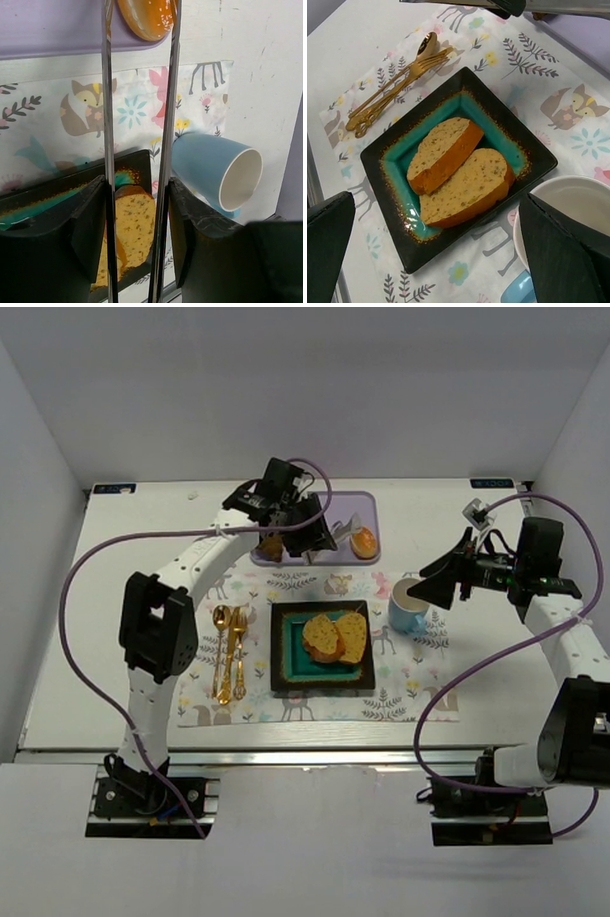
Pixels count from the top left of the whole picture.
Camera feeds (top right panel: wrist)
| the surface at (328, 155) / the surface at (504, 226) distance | 34.7 cm |
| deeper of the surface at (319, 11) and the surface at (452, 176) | The surface at (319, 11) |
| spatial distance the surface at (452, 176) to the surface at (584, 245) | 27.1 cm |
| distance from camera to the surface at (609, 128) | 33.7 cm |
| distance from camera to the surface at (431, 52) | 51.2 cm |
